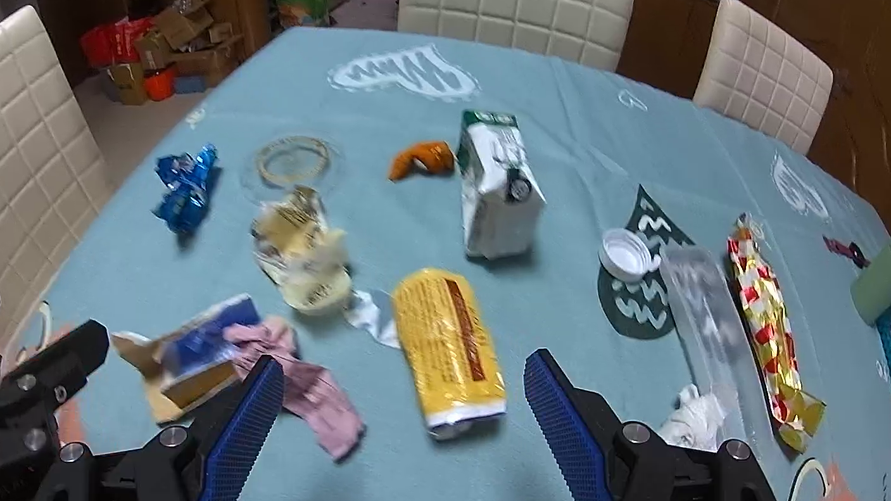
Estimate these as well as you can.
**Question:** Seen from the wrist camera, is moving the white carton near column 500, row 194 toward the blue foil wrapper near column 183, row 173 a move to the right or to the left?
**Answer:** left

**Question:** Toward the yellow wrapper near column 444, row 339, does the white carton near column 500, row 194 need to move up or down in the image?
**Answer:** down

**Question:** Would the yellow wrapper near column 444, row 339 be narrow enough for fingers opened to 1in? (Y/N)
**Answer:** N

**Question:** For a robot that picked up the blue foil wrapper near column 183, row 173, which way would it carry it to reach the yellow wrapper near column 444, row 339, left or right in the frame?
**Answer:** right

**Question:** Moving the yellow wrapper near column 444, row 339 toward the blue foil wrapper near column 183, row 173: up or down, as seen in the picture?
**Answer:** up

